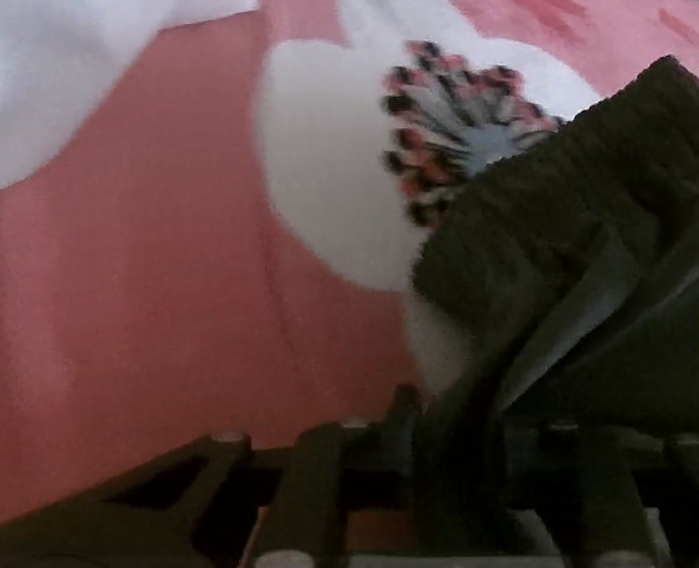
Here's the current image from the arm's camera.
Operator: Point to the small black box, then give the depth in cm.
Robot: small black box not visible
